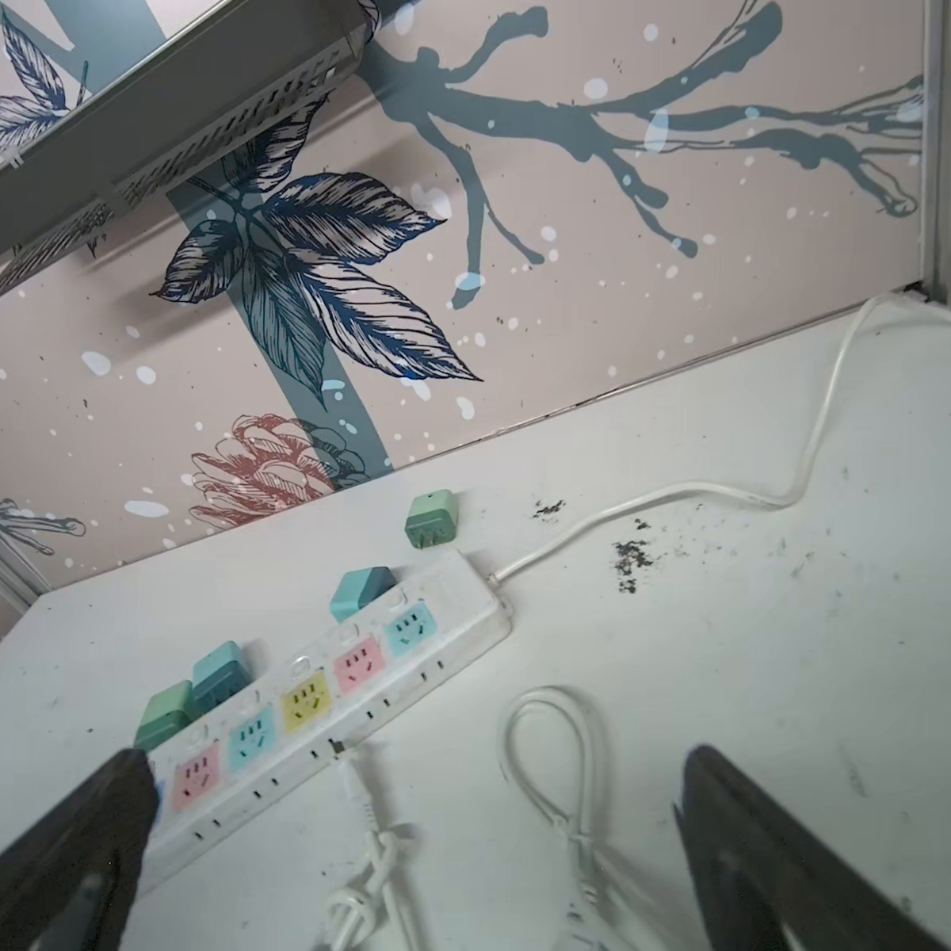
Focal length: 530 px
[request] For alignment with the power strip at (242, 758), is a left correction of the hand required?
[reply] yep
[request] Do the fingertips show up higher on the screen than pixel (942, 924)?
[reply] yep
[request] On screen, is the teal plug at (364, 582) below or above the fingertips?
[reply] above
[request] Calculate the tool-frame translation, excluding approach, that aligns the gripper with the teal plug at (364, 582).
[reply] 4.0 cm left, then 19.3 cm down
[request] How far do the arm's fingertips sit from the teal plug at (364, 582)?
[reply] about 35.6 cm
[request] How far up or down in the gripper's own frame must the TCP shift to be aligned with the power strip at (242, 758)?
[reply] 23.1 cm down
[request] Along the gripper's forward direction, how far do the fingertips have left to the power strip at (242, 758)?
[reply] about 17.3 cm
